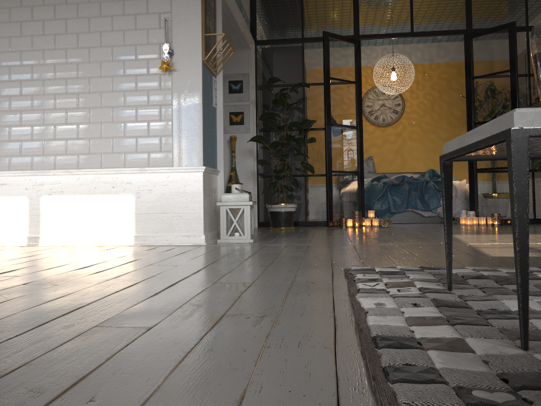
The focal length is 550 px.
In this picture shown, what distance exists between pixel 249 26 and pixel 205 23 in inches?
106

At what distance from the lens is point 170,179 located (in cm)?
419

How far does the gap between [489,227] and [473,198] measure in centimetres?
68

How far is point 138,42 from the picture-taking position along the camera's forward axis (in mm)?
4186

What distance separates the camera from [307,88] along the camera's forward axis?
6.85m

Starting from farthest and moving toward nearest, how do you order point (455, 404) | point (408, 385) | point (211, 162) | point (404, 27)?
point (404, 27) > point (211, 162) > point (408, 385) > point (455, 404)

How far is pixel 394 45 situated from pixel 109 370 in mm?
9137

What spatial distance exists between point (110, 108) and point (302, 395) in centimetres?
368

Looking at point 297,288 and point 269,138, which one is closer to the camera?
point 297,288

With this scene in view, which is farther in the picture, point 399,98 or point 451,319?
point 399,98

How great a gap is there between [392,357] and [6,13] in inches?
173

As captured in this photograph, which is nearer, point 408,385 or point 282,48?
point 408,385

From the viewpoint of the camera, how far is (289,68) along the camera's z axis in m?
6.88

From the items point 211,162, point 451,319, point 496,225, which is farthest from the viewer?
point 496,225

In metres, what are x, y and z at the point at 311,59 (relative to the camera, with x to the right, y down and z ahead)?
(0.52, -1.82, 6.85)

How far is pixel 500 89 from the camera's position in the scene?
6326 mm

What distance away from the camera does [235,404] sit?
0.90 meters

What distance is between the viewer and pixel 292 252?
11.3 feet

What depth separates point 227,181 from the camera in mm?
6814

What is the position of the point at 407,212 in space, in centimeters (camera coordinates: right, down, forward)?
(180, 12, 722)

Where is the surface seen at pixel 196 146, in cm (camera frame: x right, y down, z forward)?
(-56, -43, 414)

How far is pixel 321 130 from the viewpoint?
22.4 ft

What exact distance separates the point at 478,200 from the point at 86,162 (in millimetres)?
4581
